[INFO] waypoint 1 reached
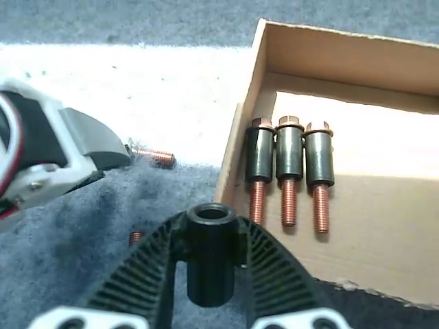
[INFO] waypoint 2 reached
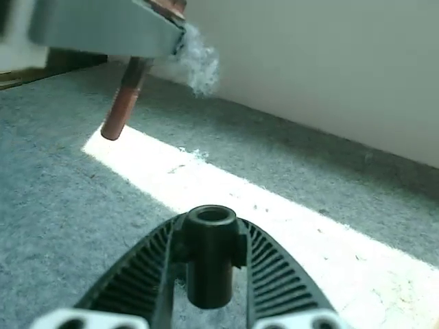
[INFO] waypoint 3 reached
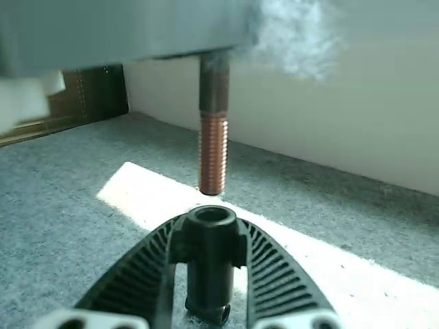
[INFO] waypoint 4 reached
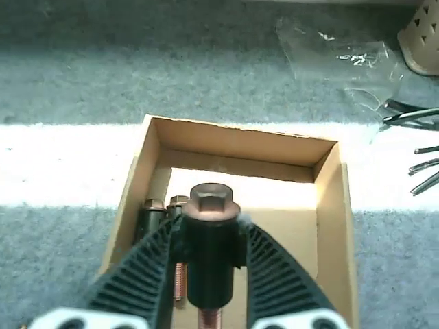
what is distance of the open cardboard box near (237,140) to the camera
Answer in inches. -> 9.8 in
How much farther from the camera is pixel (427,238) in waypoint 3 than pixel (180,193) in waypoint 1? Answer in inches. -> 4.9 in
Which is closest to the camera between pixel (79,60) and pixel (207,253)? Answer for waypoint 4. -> pixel (207,253)
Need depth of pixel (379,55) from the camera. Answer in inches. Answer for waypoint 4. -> 13.6 in
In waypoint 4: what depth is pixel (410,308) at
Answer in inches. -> 9.4 in
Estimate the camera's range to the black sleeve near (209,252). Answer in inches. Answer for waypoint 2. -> 4.4 in
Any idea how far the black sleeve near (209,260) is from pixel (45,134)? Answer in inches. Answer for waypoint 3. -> 26.7 in
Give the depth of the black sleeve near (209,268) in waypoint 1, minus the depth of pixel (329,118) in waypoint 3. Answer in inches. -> -14.2 in
